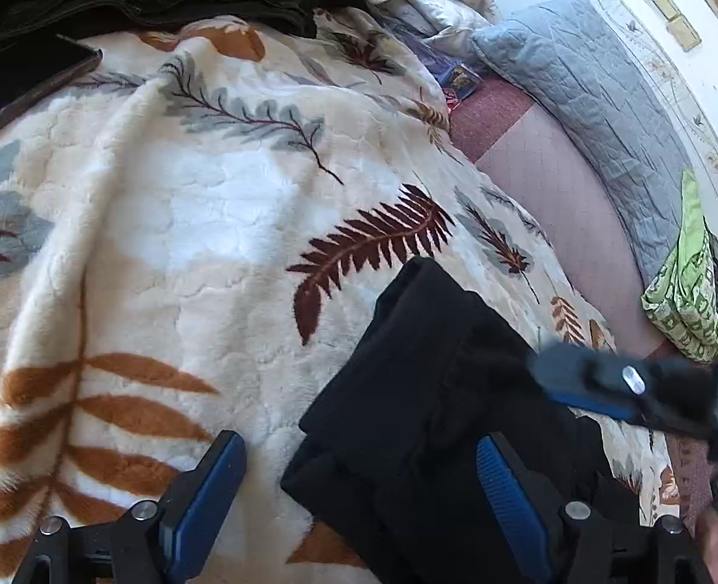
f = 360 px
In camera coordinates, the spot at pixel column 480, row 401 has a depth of 15 cm.
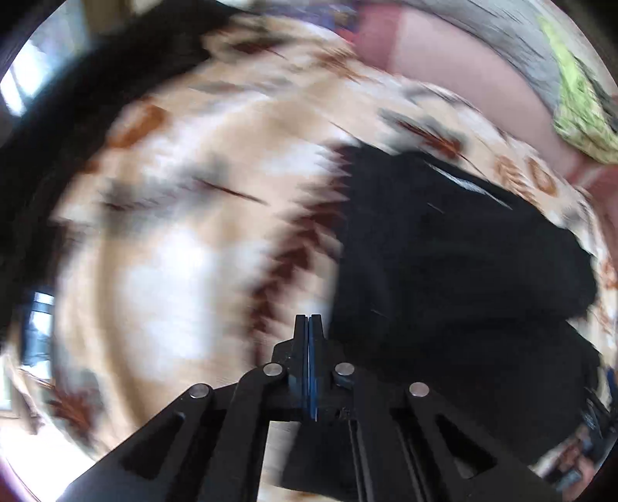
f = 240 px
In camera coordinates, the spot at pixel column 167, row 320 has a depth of 13 cm.
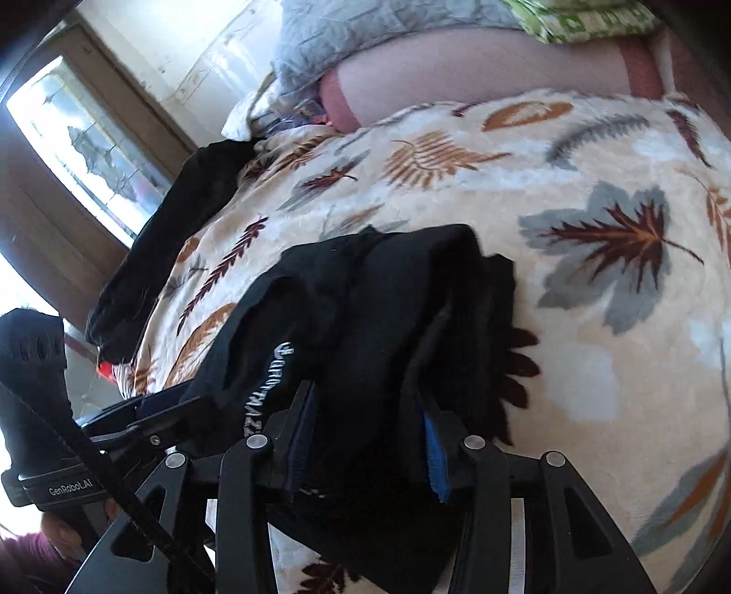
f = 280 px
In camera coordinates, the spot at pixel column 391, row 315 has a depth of 12 cm.
